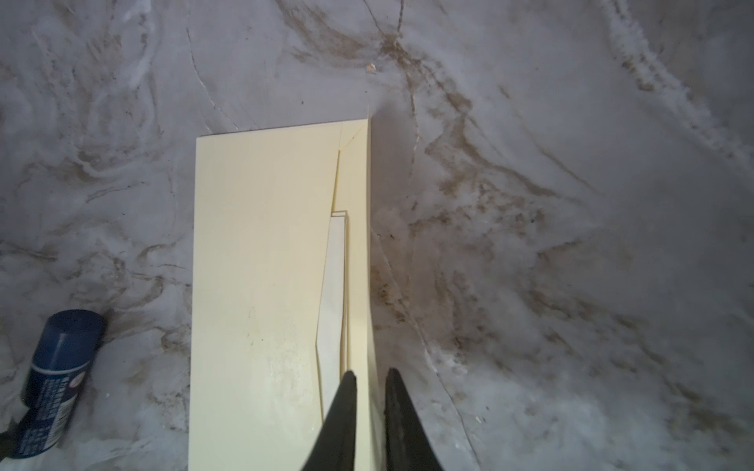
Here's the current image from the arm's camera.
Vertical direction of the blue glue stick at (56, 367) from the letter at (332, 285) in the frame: down
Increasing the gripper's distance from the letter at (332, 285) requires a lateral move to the right.
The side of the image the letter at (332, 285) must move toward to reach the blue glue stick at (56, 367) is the left.
